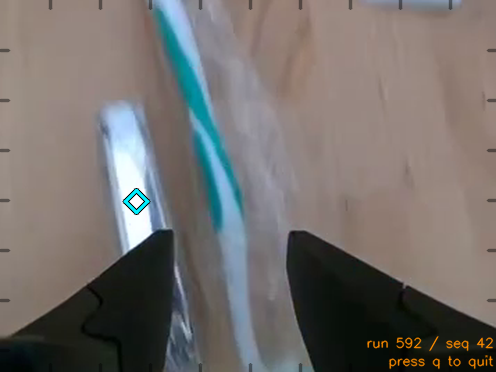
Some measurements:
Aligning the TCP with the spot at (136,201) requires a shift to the left.
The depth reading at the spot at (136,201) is 13.3 cm.
